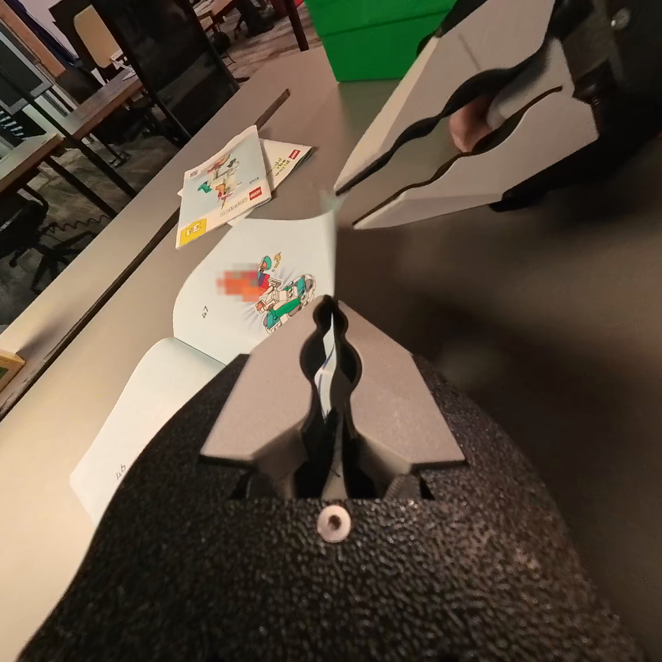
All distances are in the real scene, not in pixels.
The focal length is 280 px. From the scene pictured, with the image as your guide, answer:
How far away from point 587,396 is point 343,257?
0.545 ft

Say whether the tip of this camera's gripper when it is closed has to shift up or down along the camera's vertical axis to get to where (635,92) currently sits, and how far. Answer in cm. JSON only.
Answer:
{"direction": "up", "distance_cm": 7.7}

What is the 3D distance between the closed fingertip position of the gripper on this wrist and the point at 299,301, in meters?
0.024

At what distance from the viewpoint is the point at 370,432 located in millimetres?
70

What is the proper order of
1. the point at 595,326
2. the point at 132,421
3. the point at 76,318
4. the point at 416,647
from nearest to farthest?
the point at 416,647
the point at 595,326
the point at 132,421
the point at 76,318

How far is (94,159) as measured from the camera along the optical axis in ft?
5.417

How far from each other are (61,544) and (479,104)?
1.222ft

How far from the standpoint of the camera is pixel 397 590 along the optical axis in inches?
1.67

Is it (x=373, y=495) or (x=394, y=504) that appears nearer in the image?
(x=394, y=504)

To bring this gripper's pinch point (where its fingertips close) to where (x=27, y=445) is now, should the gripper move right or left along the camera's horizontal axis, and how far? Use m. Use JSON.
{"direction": "left", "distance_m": 0.270}

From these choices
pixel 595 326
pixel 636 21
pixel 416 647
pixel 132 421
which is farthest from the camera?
pixel 132 421

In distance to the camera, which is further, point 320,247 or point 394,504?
point 320,247

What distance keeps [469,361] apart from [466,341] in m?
0.012

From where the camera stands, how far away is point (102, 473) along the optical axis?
19.9 centimetres

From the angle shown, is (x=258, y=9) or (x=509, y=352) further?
(x=258, y=9)

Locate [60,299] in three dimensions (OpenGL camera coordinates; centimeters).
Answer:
(-35.7, 4.1, -36.6)

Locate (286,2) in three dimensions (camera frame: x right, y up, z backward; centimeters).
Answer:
(-39.6, 291.1, -246.1)

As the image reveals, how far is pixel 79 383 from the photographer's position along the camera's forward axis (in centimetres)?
26.3

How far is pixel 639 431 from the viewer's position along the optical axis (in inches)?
4.41

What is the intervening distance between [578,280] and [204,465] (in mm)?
190

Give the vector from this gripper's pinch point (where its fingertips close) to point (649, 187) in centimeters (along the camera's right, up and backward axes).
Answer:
(18.1, 6.7, -0.6)

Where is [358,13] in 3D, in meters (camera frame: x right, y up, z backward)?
(0.029, 0.330, -0.289)

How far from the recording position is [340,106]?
343 mm

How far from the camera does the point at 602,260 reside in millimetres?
148

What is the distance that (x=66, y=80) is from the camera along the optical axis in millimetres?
3155

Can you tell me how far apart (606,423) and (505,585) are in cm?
11.6

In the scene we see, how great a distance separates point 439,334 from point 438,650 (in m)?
0.139
